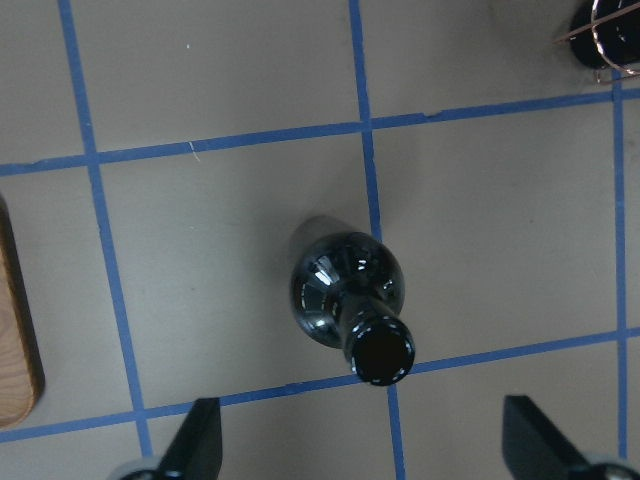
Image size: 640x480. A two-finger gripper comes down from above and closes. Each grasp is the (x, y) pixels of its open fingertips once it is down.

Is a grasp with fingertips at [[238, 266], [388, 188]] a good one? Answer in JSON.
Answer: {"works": false, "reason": "misses"}

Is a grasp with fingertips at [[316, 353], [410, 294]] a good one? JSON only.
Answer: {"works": true}

